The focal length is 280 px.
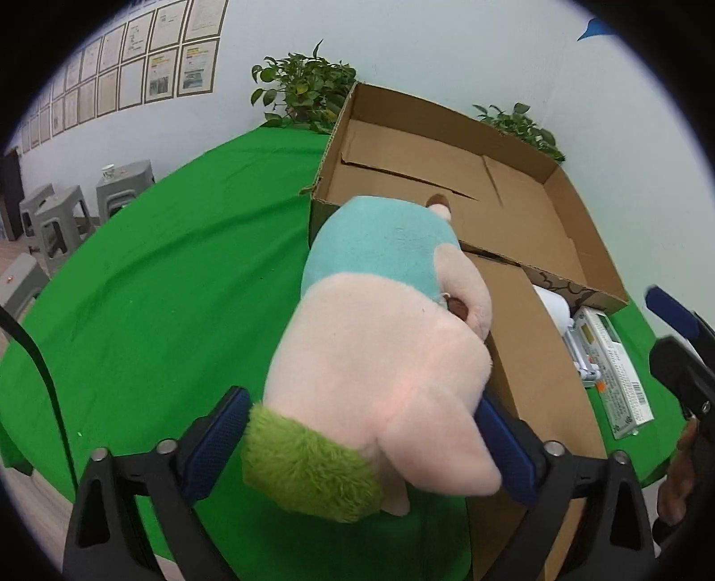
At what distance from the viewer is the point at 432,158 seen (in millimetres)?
335

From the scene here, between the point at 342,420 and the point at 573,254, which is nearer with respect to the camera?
the point at 342,420

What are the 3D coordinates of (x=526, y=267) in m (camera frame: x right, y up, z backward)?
(0.150, 0.035, -0.212)

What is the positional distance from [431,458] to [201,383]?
145 mm

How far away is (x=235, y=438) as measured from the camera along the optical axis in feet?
0.283

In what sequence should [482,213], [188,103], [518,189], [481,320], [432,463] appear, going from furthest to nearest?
[188,103], [518,189], [482,213], [481,320], [432,463]

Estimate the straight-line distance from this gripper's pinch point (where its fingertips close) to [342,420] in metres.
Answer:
0.048

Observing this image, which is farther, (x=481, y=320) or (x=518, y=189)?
(x=518, y=189)

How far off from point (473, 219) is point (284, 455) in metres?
0.308

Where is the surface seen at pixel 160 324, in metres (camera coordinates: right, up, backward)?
(-0.153, -0.015, -0.169)

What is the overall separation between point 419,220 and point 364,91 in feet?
1.023

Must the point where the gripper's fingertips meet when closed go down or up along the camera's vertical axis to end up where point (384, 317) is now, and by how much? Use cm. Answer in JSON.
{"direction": "up", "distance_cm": 3.0}

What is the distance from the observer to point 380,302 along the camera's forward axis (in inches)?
4.06

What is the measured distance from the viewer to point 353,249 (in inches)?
4.82

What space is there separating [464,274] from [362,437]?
8.4 cm

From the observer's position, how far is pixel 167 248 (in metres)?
0.225

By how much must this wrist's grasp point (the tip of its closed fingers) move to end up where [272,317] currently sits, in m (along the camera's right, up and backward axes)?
(-0.064, 0.026, -0.065)

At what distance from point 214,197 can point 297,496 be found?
0.358m

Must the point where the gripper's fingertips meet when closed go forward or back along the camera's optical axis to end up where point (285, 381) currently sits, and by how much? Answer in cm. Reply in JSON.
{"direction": "back", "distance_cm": 3.9}

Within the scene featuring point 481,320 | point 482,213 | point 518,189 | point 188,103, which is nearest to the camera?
point 481,320

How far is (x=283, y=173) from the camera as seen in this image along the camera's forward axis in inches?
15.28

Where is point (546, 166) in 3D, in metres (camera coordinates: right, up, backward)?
(0.327, 0.242, -0.350)

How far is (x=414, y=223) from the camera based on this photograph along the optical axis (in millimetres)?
132

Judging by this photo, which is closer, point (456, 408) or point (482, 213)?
point (456, 408)

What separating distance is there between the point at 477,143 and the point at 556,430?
39.9 centimetres

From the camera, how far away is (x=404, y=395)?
0.085 meters

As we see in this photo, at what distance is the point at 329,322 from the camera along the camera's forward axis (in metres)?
0.100
